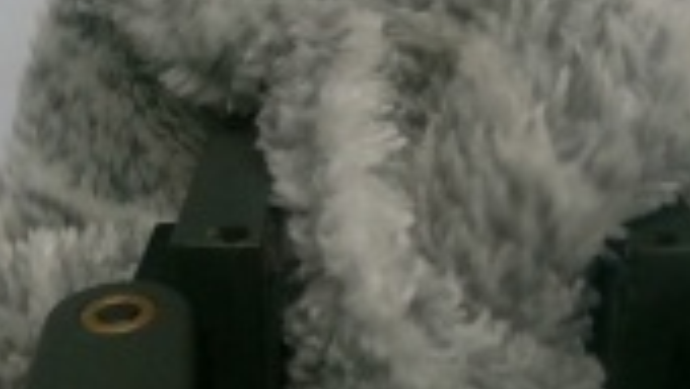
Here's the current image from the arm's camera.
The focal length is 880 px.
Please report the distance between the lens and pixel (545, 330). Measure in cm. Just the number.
8.6

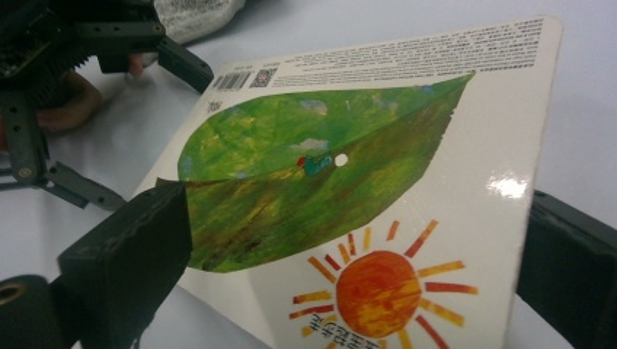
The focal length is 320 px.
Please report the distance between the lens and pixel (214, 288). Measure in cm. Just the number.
12.6

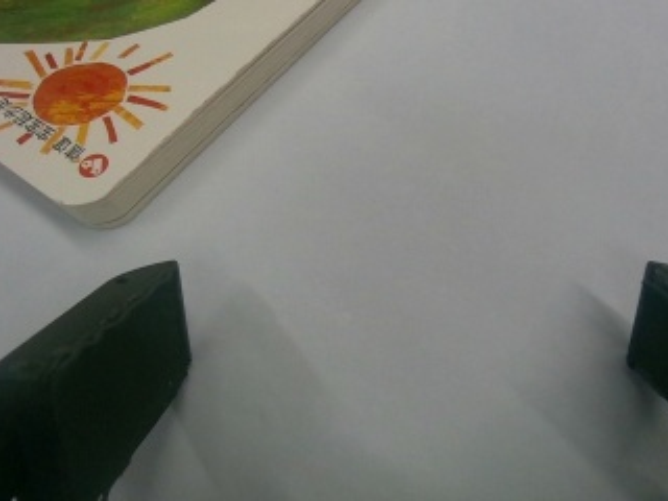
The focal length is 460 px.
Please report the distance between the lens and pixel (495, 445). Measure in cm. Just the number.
8.7

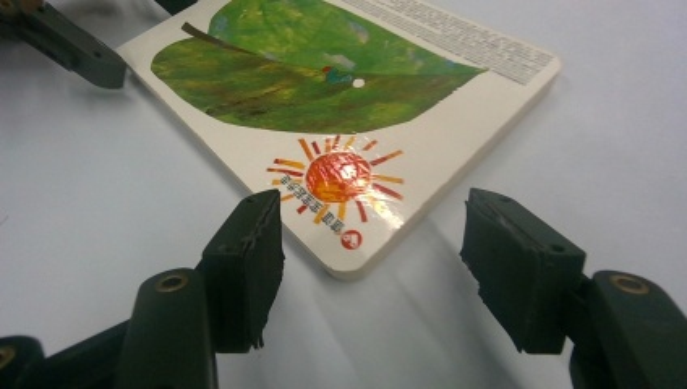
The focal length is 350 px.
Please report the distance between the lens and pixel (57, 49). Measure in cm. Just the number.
16.1

